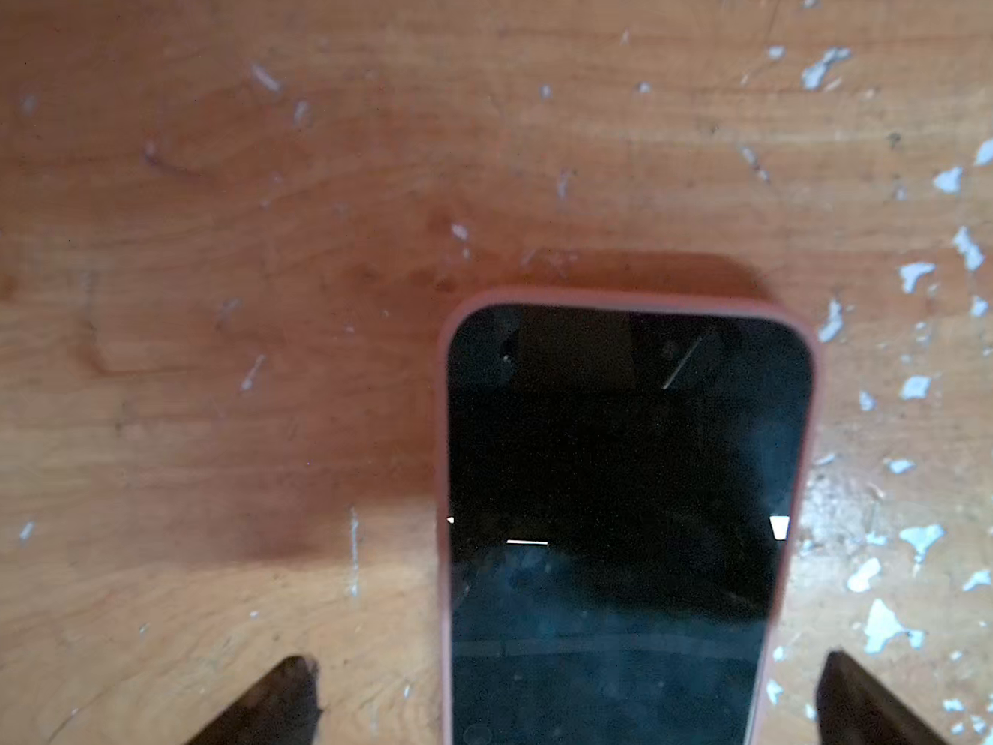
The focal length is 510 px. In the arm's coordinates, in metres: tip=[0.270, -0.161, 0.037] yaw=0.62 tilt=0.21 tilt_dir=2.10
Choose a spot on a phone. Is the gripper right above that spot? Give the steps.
Phone: pixel (623, 544)
Where the gripper would land: (552, 613)
Gap right in the picture ≈ 0.015 m
Gap up in the picture ≈ 0.016 m
Picture right, in the arm's axes = (cos(yaw), sin(yaw)) = (cos(0.62), sin(0.62)) = (0.814, 0.581)
Picture up, in the arm's axes = (-sin(yaw), cos(yaw)) = (-0.581, 0.814)
Move = gap right × picture right + gap up × picture up = 0.015 × (0.814, 0.581) + 0.016 × (-0.581, 0.814) = (0.003, 0.022) m
Target = tip + move = (0.270, -0.161) + (0.003, 0.022) = (0.273, -0.139) m
Length of the move = √(0.003² + 0.022²) = 0.022 m
Lined up (within 0.02 m)? 0.022 ≥ 0.02, so no
